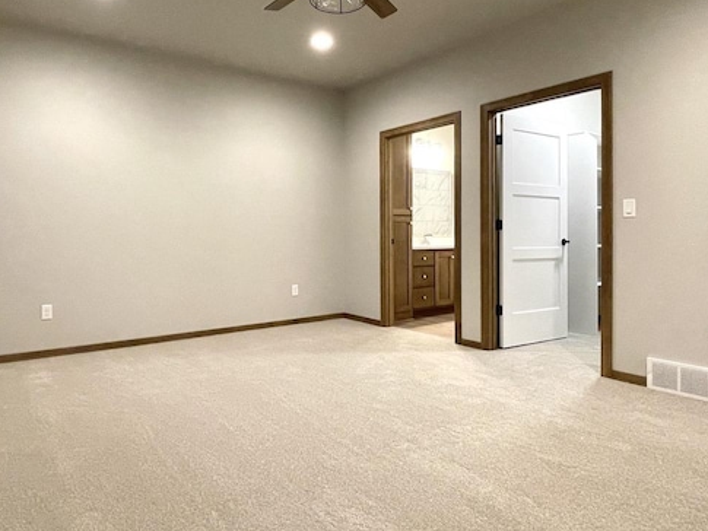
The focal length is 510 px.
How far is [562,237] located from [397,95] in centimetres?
207

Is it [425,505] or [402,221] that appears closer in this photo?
[425,505]

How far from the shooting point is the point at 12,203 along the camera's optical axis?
12.2 ft

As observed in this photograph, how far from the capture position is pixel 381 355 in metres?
4.14

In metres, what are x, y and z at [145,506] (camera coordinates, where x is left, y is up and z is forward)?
(0.73, -0.84, 1.79)

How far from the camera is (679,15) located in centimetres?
308

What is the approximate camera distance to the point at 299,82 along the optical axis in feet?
17.6

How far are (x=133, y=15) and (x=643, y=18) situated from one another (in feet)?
11.3

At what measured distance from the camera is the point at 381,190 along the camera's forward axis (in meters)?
5.33

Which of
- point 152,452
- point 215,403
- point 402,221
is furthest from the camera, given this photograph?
point 402,221

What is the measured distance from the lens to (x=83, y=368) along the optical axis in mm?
3608

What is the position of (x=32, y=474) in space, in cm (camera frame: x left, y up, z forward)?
(129, -84, 201)

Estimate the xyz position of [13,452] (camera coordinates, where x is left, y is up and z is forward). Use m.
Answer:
(1.50, -0.83, 2.21)

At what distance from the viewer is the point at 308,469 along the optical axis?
212cm

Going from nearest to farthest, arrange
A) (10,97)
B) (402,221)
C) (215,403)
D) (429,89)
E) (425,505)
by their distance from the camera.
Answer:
(425,505) < (215,403) < (10,97) < (429,89) < (402,221)

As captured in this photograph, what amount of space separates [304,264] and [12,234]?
273cm

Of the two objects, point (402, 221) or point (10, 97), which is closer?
point (10, 97)

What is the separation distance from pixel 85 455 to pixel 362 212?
3879mm

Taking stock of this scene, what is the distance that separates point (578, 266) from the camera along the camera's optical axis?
522 centimetres

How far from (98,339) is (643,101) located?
437 cm

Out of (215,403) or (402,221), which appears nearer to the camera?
(215,403)

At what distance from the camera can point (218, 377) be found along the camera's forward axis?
3433mm

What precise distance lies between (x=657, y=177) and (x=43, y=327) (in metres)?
4.49
